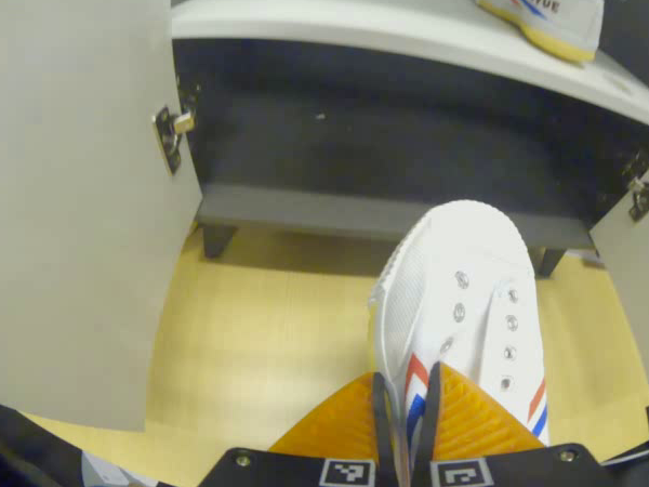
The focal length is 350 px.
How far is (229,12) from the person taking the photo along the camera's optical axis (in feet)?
0.522

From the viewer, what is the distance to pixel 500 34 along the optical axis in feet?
0.614

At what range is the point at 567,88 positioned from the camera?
0.539 feet

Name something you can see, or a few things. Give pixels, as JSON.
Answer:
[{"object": "open cabinet", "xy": [406, 106]}]

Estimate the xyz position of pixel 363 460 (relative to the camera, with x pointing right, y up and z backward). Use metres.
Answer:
(0.006, -0.067, -0.076)

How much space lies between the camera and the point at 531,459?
0.200 ft

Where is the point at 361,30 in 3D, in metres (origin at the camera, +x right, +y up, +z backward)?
(0.014, 0.134, -0.159)

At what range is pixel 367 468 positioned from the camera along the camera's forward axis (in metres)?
0.072

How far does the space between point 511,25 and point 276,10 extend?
204 mm

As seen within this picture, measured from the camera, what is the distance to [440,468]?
2.70 inches

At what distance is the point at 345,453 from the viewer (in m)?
0.082

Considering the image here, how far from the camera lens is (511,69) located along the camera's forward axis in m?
0.163
